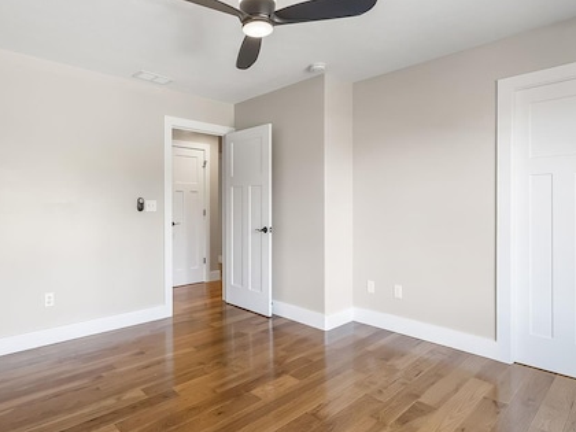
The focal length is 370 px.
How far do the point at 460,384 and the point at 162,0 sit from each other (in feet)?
10.3

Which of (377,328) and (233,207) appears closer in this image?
(377,328)

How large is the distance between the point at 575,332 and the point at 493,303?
0.50 metres

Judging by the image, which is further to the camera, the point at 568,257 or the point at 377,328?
the point at 377,328

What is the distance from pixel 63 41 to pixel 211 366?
2713 millimetres

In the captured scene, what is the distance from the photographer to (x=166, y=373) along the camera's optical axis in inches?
103

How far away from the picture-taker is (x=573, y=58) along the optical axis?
2658 mm

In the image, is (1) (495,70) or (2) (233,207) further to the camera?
(2) (233,207)

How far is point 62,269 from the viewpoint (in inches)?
122

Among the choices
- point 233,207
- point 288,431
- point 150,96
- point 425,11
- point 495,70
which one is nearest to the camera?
point 288,431

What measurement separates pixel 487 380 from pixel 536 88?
2.09 meters

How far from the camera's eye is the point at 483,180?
3.06 m

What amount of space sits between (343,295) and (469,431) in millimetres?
1809

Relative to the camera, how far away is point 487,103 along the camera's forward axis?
9.92 feet

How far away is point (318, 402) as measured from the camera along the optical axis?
7.56ft

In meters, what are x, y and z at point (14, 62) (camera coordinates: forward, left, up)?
(2.80, 2.25, 1.26)

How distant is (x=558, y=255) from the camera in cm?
280

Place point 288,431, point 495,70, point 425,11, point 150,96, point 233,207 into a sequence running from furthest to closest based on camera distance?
point 233,207
point 150,96
point 495,70
point 425,11
point 288,431

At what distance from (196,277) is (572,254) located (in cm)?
449

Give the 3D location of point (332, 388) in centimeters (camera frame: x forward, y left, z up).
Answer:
(248, -28, -114)

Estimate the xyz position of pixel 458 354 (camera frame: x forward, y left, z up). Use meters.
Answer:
(3.10, -1.34, -1.10)

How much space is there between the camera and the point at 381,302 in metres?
3.70

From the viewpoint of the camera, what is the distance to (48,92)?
2.99 meters
